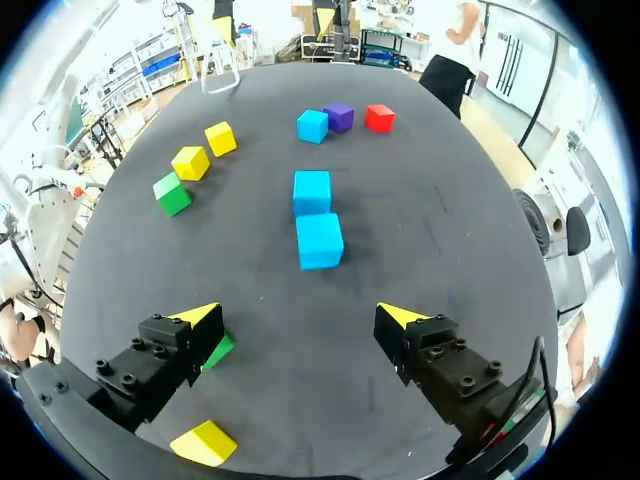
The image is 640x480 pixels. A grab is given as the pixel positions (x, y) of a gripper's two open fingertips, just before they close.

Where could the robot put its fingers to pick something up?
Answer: [[157, 212], [194, 185]]

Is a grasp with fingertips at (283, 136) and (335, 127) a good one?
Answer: No

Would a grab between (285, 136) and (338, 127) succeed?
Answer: No

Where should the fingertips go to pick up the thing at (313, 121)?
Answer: [[295, 127], [333, 135]]

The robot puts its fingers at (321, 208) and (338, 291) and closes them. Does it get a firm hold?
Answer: No

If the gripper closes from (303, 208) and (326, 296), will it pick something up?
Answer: No

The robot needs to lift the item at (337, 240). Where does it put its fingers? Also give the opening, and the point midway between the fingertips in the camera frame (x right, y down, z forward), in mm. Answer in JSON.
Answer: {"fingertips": [[283, 249], [352, 245]], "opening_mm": 54, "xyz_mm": [10, 12, 165]}

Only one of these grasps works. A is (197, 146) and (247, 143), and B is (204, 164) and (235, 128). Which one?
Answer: A

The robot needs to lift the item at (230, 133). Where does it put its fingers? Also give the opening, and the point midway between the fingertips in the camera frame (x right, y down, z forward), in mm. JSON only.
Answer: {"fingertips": [[203, 151], [240, 135]], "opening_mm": 53, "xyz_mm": [-109, -117, 244]}

